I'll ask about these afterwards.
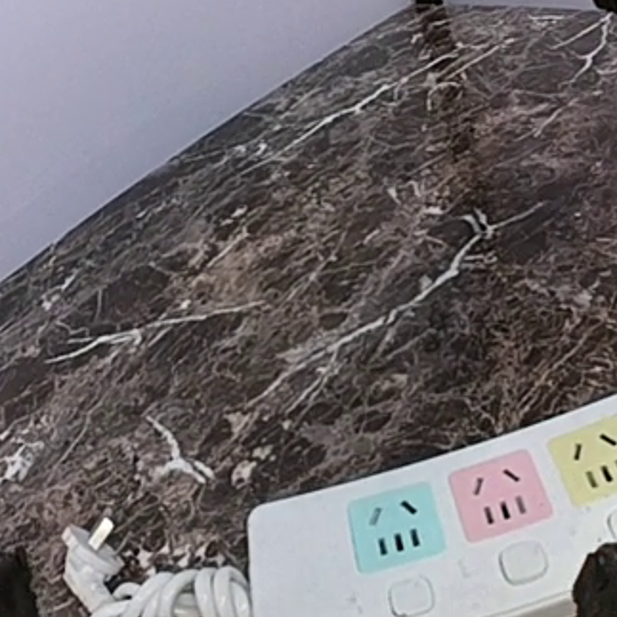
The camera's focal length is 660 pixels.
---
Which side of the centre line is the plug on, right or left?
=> left
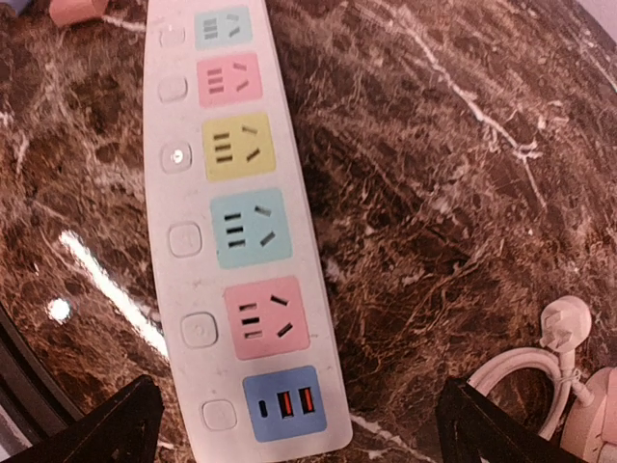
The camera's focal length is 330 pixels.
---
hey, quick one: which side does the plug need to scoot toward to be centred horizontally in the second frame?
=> left
